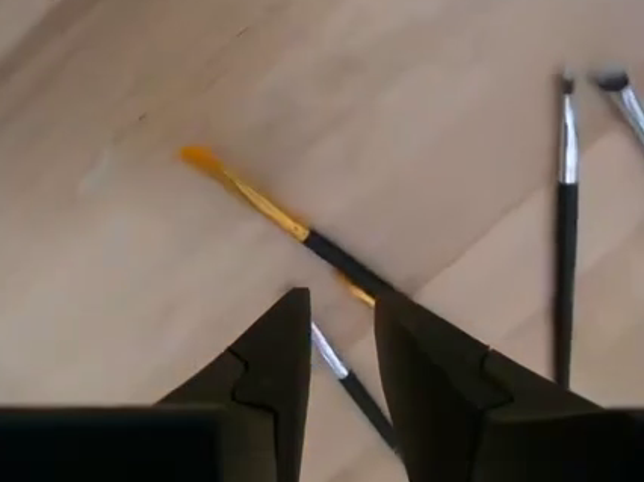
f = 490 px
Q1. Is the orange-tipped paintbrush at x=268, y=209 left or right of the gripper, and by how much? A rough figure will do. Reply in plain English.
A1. The off-center distance of the orange-tipped paintbrush at x=268, y=209 from the gripper centerline is 2 cm to the left.

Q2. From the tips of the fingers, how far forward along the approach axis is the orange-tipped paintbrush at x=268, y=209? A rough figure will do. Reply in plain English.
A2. The approach-axis offset between the TCP and the orange-tipped paintbrush at x=268, y=209 is 4 cm.

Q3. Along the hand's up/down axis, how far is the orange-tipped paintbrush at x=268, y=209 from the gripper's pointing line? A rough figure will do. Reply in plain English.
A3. The vertical component of the orange-tipped paintbrush at x=268, y=209's offset from the gripper axis, in the wrist image, is 1 cm up.

